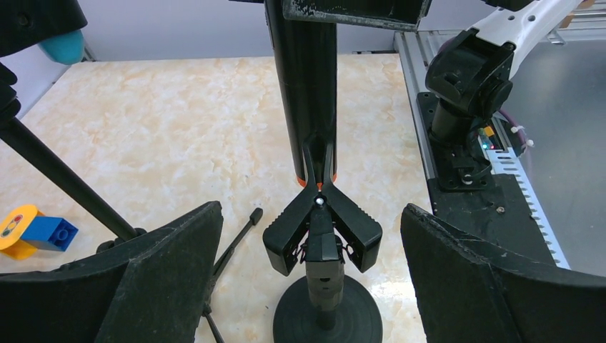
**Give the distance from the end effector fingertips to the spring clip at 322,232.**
1.8 cm

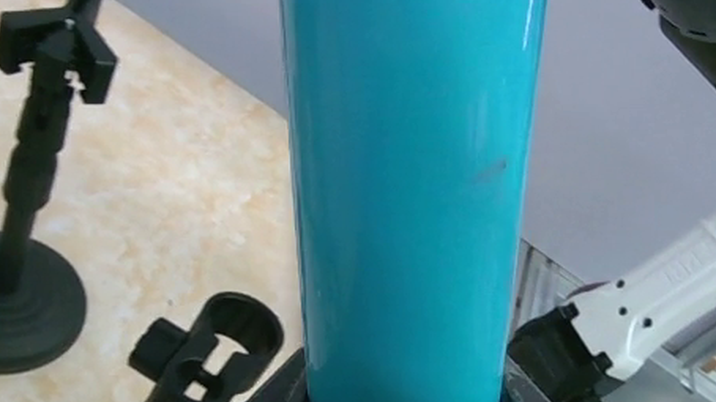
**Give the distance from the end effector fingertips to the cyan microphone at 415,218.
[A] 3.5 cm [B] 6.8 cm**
B

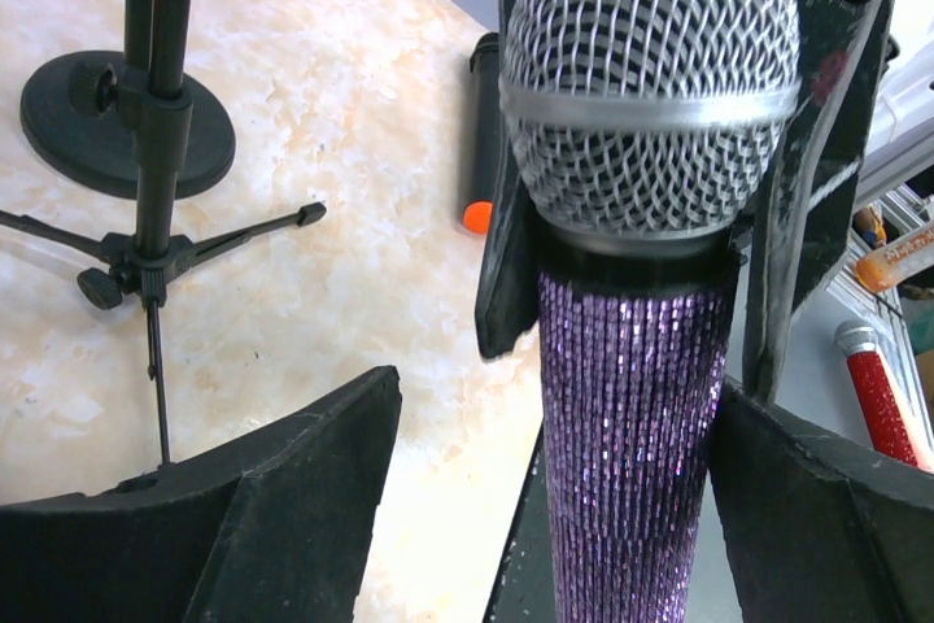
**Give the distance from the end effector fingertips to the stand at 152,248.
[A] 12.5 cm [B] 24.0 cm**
B

